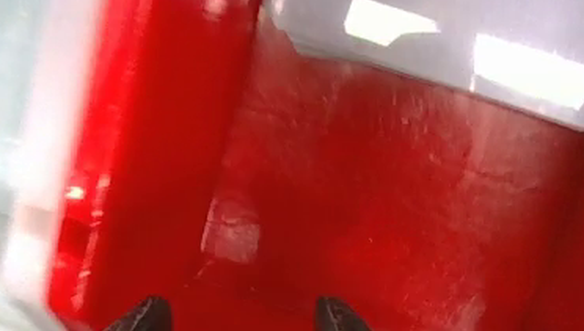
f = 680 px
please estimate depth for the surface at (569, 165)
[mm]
approximately 186 mm
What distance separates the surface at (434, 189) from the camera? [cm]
approximately 19.4 cm
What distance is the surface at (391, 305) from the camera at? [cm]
approximately 20.0 cm
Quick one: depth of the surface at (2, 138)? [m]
approximately 0.217 m
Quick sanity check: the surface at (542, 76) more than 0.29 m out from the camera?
no
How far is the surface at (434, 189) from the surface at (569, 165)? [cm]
approximately 3.6 cm
